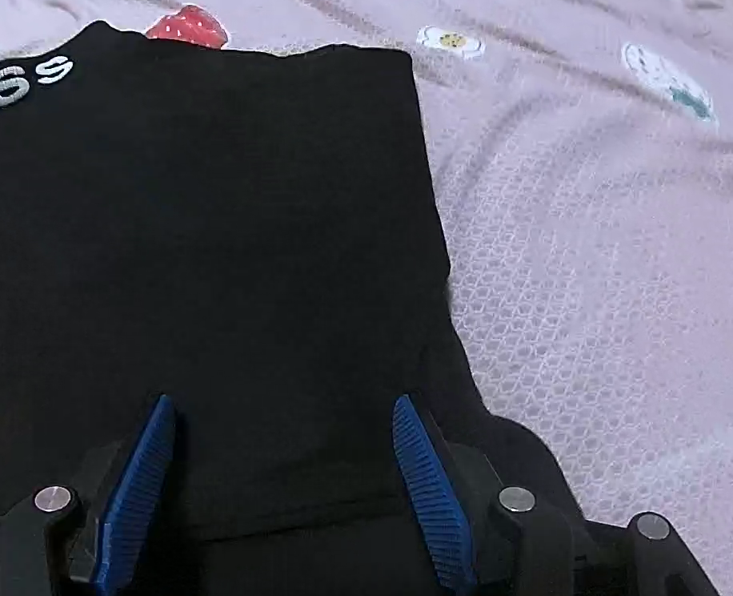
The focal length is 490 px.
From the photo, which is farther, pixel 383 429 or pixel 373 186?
pixel 373 186

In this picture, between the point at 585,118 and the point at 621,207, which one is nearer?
the point at 621,207

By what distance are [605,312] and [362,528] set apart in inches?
3.89

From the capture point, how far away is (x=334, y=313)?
0.126m

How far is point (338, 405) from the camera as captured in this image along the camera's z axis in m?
0.114

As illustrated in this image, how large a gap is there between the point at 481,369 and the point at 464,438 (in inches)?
0.96

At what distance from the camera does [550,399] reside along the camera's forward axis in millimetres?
127

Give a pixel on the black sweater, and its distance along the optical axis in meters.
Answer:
(128, 253), 0.131 meters

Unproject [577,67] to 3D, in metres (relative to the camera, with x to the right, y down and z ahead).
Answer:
(0.115, -0.117, 0.220)

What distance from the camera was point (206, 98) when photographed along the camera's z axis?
168 mm

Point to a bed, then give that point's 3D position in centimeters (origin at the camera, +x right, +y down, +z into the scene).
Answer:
[648,236], at (10.7, -2.1, 16.2)

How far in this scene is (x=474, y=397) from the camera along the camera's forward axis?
12.0 centimetres

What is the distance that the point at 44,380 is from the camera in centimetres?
10.8

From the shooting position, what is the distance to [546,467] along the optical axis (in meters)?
0.110

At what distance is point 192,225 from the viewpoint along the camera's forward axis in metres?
0.137

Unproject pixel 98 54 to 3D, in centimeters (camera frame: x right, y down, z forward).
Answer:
(-12.0, -11.3, 18.2)

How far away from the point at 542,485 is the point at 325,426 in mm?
55

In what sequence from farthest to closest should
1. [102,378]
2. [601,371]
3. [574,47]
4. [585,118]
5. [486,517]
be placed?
1. [574,47]
2. [585,118]
3. [601,371]
4. [102,378]
5. [486,517]

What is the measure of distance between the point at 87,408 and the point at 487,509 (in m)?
0.096
